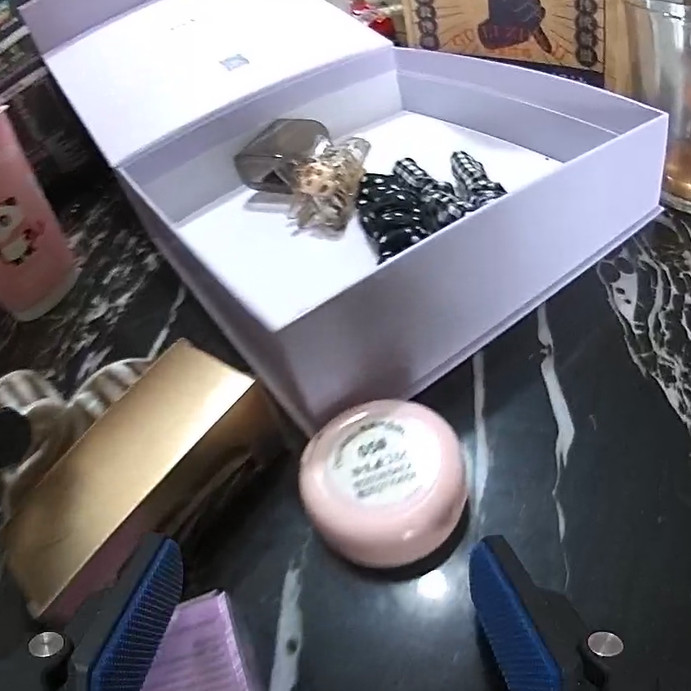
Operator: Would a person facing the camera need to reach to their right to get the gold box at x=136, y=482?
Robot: yes
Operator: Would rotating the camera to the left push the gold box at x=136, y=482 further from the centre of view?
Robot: no
